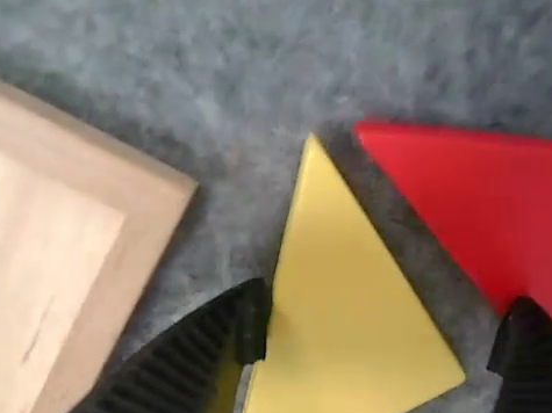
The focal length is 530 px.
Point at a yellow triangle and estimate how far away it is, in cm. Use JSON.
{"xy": [324, 272], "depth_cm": 11.0}
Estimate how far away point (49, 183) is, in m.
0.111
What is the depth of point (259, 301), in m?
0.111
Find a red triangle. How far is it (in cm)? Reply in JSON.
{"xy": [510, 215], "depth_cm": 11.0}
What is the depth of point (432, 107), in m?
0.109
